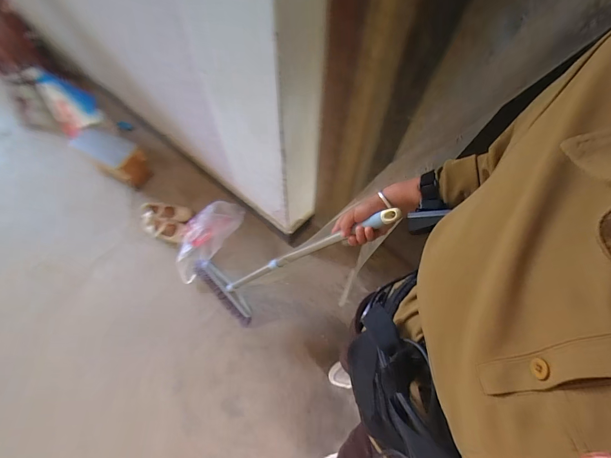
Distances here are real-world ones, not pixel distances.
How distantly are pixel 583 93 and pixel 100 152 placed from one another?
5.348 feet

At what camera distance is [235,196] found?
1421mm

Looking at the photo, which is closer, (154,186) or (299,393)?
(299,393)

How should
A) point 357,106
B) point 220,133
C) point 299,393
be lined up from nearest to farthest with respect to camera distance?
point 357,106 < point 220,133 < point 299,393

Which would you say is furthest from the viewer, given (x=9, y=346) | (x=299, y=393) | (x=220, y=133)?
(x=9, y=346)

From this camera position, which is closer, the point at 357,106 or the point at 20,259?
the point at 357,106

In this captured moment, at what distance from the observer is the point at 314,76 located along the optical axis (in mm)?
751

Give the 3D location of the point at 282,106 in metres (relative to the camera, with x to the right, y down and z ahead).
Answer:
(-0.056, -0.306, 0.768)

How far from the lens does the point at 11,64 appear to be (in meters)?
1.485

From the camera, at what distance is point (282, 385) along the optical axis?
3.850 feet

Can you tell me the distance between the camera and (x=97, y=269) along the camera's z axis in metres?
1.379

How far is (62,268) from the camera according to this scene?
53.45 inches

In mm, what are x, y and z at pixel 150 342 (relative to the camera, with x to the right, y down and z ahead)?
(-663, 486, 1310)

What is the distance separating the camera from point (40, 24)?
1.478 metres

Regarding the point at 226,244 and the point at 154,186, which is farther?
the point at 154,186

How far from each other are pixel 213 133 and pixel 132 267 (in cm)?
75.2

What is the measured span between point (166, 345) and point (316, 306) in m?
0.657

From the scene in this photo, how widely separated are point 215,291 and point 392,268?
76.5 cm

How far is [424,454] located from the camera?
0.948 ft

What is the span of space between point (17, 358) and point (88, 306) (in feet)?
1.046

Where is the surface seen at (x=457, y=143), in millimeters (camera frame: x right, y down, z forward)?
(262, -147, 529)

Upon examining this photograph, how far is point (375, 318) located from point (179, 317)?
1192 mm

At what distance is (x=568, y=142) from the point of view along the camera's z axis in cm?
17.6
